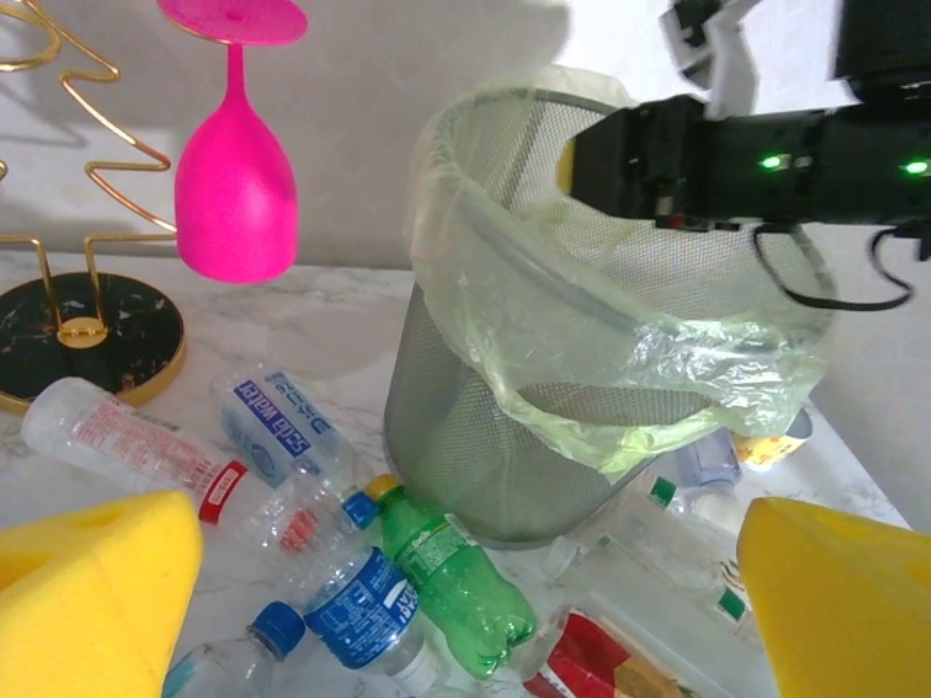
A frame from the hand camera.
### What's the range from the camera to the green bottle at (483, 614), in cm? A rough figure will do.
Looks like 38 centimeters.

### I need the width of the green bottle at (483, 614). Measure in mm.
Something like 51 millimeters.

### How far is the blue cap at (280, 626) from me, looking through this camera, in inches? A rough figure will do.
Roughly 14 inches from the viewpoint.

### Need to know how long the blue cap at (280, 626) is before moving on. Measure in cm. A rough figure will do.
It's 3 centimeters long.

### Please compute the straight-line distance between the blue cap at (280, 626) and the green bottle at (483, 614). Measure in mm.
130 millimeters or so.

